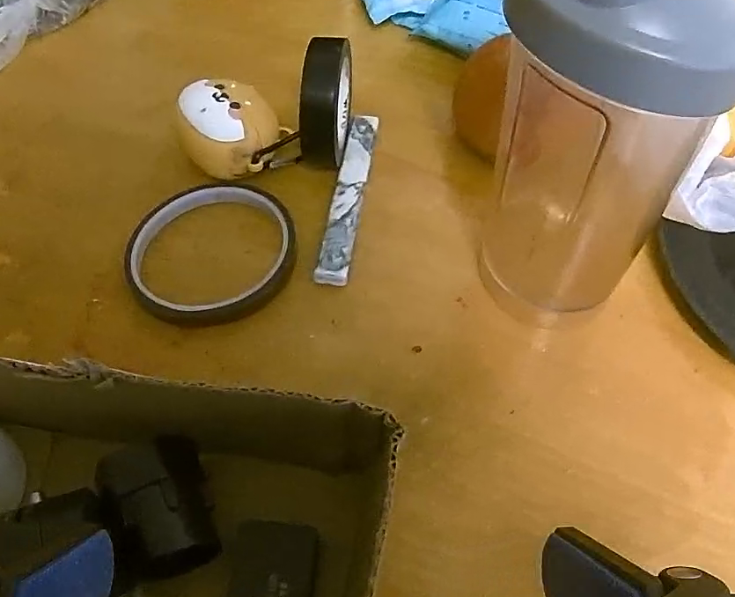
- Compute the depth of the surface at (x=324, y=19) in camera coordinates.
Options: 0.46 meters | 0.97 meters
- 0.46 meters
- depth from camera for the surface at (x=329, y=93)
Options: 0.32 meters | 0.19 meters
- 0.32 meters
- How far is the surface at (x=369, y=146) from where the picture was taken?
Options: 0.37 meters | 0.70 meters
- 0.37 meters
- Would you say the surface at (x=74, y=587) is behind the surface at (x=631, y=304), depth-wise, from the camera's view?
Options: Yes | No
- No
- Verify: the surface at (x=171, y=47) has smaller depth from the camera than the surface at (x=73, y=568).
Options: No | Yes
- No
